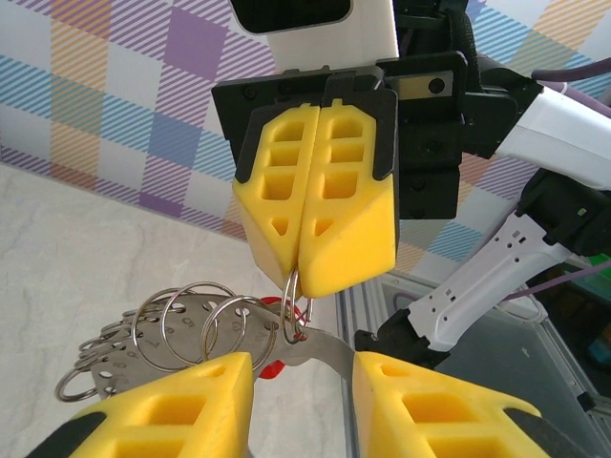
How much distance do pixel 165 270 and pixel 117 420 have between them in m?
0.577

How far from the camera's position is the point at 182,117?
2.201 feet

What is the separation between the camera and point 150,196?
30.13 inches

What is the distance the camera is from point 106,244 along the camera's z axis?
1.973ft

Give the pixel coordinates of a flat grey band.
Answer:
[181, 329]

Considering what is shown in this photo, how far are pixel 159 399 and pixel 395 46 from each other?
0.146 metres

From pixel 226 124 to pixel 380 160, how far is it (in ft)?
0.264

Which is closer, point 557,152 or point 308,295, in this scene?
point 308,295

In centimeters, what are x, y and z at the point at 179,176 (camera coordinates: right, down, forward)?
(-23.9, -10.7, 73.8)

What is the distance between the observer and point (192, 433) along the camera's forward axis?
0.058 meters

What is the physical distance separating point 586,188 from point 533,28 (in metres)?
0.344

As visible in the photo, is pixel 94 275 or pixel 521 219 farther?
pixel 94 275

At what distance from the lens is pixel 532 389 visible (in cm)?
71.3

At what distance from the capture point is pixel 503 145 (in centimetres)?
27.0

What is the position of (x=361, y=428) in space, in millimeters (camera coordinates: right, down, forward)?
(14, 46, 86)

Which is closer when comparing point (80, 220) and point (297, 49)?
point (297, 49)

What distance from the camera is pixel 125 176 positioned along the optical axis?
2.435 feet

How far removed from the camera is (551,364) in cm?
79.7
